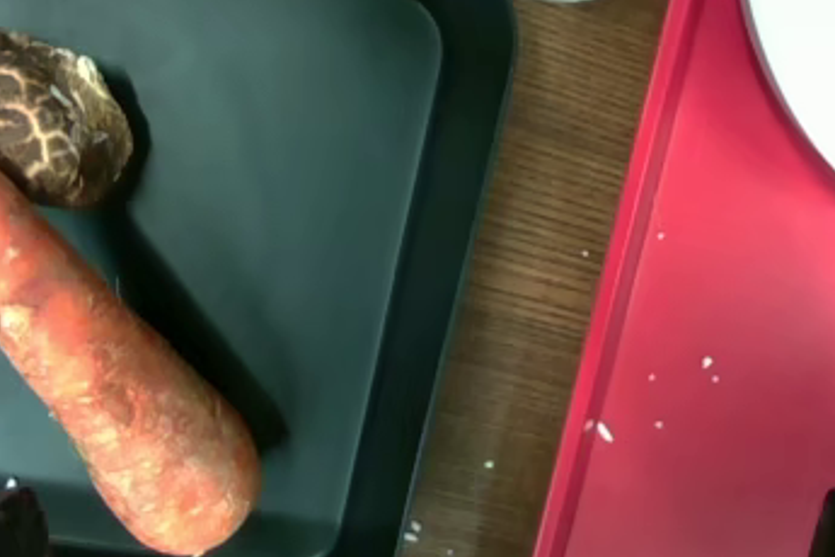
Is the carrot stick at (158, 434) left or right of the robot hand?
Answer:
left
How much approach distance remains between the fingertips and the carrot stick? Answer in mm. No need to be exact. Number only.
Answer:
71
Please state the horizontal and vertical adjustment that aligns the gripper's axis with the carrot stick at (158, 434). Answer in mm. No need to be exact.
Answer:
left: 63; down: 44
